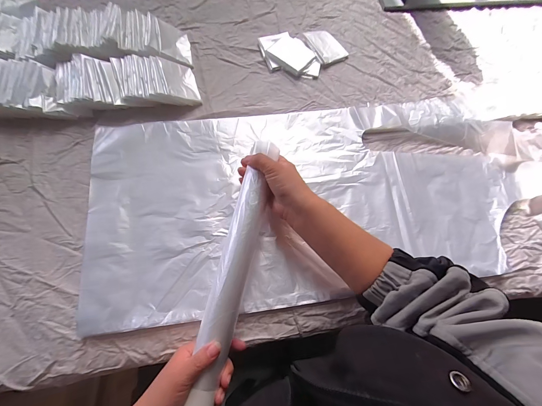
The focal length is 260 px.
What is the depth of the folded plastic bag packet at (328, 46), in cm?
52.2
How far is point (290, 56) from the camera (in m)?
0.507
